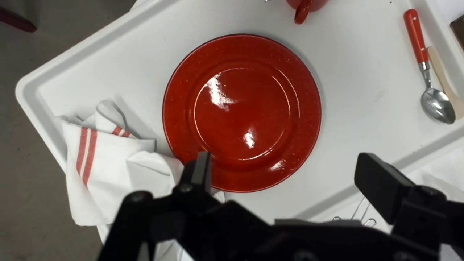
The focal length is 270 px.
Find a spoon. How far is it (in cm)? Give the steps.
Position in the image: (435, 102)
Endpoints: (403, 16), (443, 122)
Size in the image = √((443 - 403)² + (122 - 16)²) = 113 px
Physical size ≈ 18.0 cm
Depth = focal length · physical size / size in the image = 270 · 18.0 / 113 = 43.0 cm
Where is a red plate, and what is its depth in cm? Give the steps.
Position in the image: (242, 102)
Endpoints: (181, 63), (305, 160)
Size in the image = √((305 - 181)² + (160 - 63)²) = 157 px
Physical size ≈ 25.5 cm
Depth = focal length · physical size / size in the image = 270 · 25.5 / 157 = 43.9 cm
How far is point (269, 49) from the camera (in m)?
0.419
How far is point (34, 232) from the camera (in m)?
1.267
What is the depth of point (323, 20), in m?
0.429
